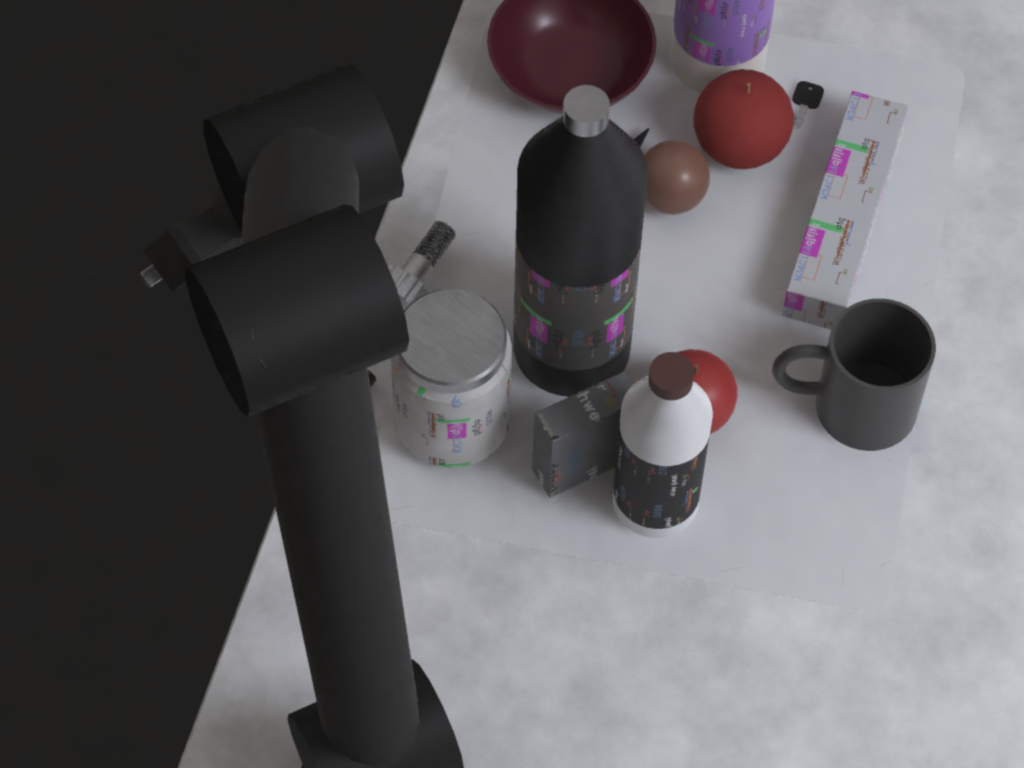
Input: How far should the jaws open to grab the box at pixel (845, 210)? Tell me briefly.
Output: For the box at pixel (845, 210), the width is 0.05 m.
Input: I'd like to know the width of the jar at pixel (452, 379). Tell me briefly.
Output: A grasp on the jar at pixel (452, 379) requires a jaw opening of about 0.08 m.
Input: I want to know how far the jar at pixel (452, 379) is from the camera. Tell me briefly.
Output: The jar at pixel (452, 379) sits 1.86 m from the camera.
